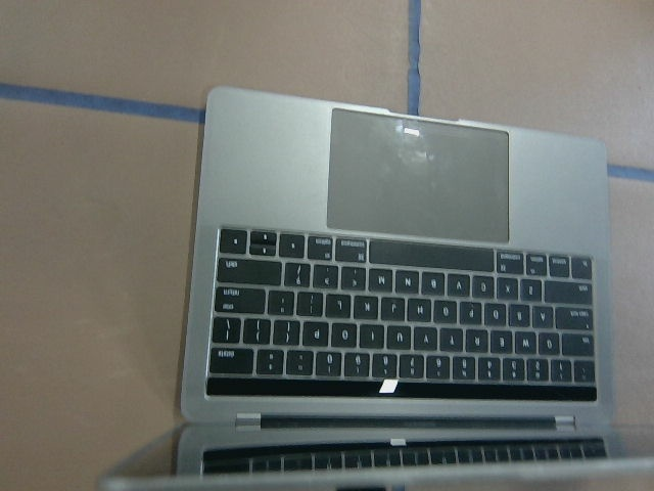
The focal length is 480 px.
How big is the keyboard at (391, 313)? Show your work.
True size: about 27.3 cm
Opposite edges: (213, 311), (592, 316)
Size in the image = sqrt((592 - 213)^2 + (316 - 311)^2) = 379 px
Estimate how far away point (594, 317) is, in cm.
35.4
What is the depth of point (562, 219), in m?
0.36
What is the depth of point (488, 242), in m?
0.34
